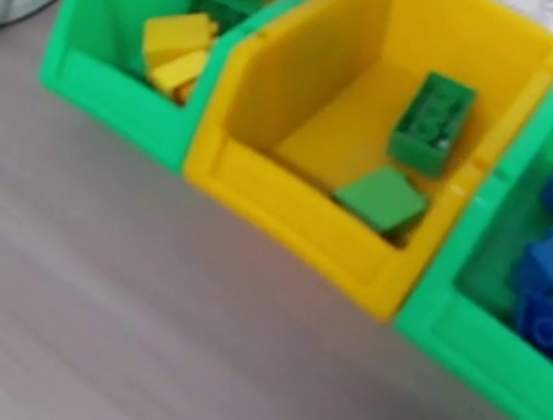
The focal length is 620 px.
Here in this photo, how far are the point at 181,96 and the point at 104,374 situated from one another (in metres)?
0.153

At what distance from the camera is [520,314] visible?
0.258 metres

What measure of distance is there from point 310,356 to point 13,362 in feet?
0.463

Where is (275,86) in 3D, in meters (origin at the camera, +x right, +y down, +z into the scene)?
(-0.001, -0.062, 0.301)

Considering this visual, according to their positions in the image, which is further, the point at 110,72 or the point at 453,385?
the point at 110,72

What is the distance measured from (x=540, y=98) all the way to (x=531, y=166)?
6.9 centimetres

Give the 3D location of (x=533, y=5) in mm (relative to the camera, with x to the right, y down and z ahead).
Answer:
(209, -177, 450)

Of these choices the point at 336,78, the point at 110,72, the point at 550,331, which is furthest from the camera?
the point at 336,78

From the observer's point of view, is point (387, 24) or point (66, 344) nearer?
point (66, 344)

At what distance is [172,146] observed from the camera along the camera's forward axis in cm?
29.3

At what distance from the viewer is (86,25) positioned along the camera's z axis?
332 mm

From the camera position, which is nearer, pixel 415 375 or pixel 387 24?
pixel 415 375

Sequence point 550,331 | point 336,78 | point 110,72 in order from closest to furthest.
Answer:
point 550,331
point 110,72
point 336,78

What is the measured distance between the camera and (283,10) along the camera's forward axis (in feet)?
0.955

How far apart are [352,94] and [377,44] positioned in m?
0.037

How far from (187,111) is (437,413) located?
18.1 cm

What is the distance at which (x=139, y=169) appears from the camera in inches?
13.07

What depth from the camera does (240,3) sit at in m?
0.362

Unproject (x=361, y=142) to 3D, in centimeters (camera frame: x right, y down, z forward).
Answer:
(4.7, -3.9, 34.3)

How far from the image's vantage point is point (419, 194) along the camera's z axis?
0.316 m

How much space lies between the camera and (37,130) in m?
0.349

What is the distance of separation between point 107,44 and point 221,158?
0.132 metres

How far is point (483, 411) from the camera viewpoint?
0.846 ft
